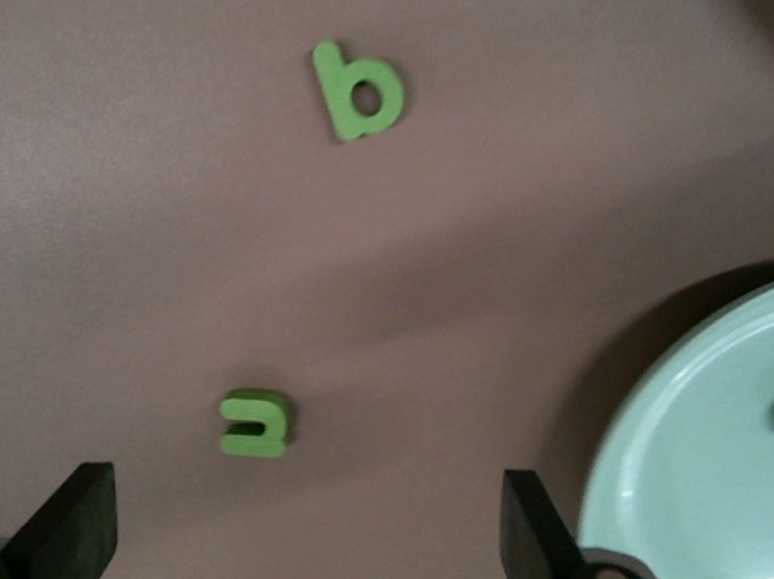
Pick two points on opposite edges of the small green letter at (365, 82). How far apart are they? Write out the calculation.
Real size ≈ 2.5 cm
Edges: (323, 96), (396, 72)
Size in pixels = √((396 - 323)² + (96 - 72)²) = 77 px
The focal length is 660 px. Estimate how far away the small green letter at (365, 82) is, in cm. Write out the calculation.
Distance = focal length · real size / size in pixels = 660 · 2.5 / 77 = 21.4 cm
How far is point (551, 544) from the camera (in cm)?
11.8
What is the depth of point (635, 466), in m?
0.24
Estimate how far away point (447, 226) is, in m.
0.23
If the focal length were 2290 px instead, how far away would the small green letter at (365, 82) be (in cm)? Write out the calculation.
Distance = focal length · real size / size in pixels = 2290 · 2.5 / 77 = 74.4 cm
